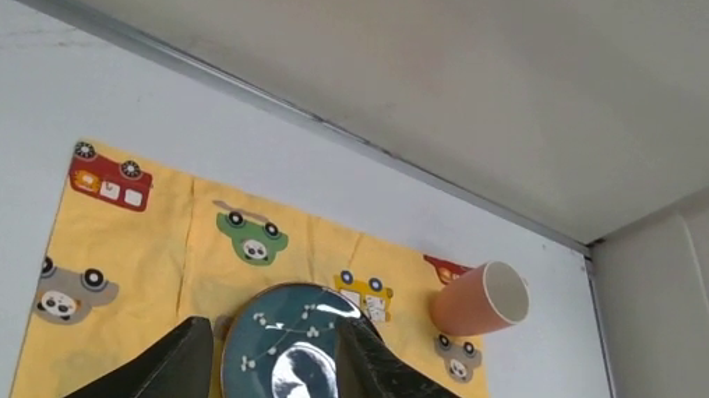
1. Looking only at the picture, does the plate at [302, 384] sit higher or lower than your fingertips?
lower
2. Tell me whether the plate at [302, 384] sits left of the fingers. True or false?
false
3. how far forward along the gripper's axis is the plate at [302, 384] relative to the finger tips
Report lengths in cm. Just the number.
18.3
